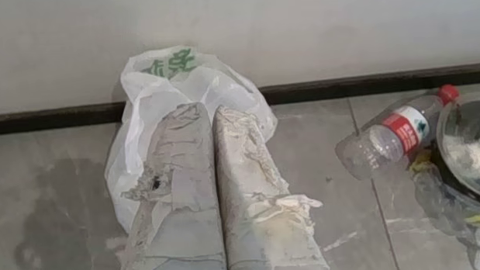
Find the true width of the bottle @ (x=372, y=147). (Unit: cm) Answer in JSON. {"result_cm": 6.3}
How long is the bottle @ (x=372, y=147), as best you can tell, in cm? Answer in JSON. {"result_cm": 16.5}
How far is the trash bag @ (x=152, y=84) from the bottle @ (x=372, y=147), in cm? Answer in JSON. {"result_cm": 41.0}
